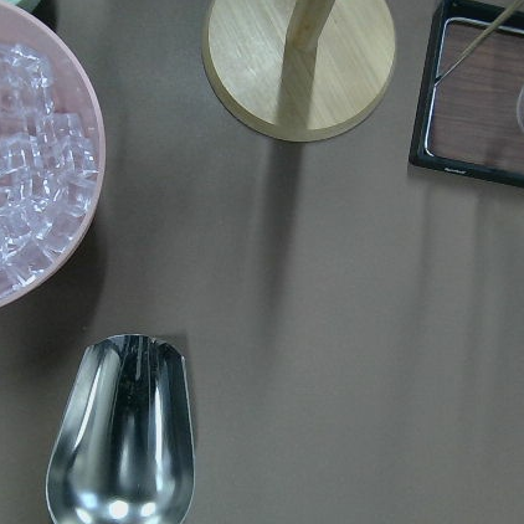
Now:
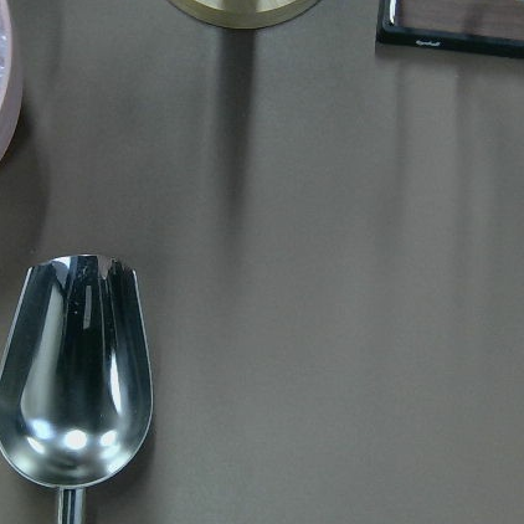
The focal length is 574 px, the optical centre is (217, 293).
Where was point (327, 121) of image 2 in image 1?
[360, 229]
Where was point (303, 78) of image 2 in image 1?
[342, 190]
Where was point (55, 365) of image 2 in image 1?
[104, 438]
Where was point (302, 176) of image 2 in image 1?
[335, 278]
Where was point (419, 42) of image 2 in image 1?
[447, 169]
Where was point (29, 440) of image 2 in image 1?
[76, 508]
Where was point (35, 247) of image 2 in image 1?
[87, 325]
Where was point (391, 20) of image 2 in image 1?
[425, 148]
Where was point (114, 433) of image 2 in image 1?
[154, 505]
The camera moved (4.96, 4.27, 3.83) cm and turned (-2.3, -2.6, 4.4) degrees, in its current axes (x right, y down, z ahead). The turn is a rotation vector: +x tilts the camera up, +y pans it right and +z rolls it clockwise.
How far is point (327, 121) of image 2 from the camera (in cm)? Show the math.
Same point in image 1: (360, 229)
Lens distortion: small
Corrected for the turn = (360, 229) rotated by (2.3, 2.6, -4.4) degrees = (383, 193)
Disparity in y = 193 - 121 = 72 px
Pixels from centre = 193 - 293 = -100 px
Depth = (focal length × move down - pixels from centre × move ahead) / disparity = (574 × 4.27 - (-100) × 3.83) / 72 = (2450.98 - (-383)) / 72 = 2833.98 / 72 = 39.4 cm
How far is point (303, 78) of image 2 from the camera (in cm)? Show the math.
Same point in image 1: (342, 190)
Lens distortion: small
Corrected for the turn = (342, 190) rotated by (2.3, 2.6, -4.4) degrees = (361, 154)
Disparity in y = 154 - 78 = 76 px
Pixels from centre = 154 - 293 = -139 px
Depth = (focal length × move down - pixels from centre × move ahead) / disparity = (574 × 4.27 - (-139) × 3.83) / 76 = (2450.98 - (-532.37)) / 76 = 2983.35 / 76 = 39.3 cm
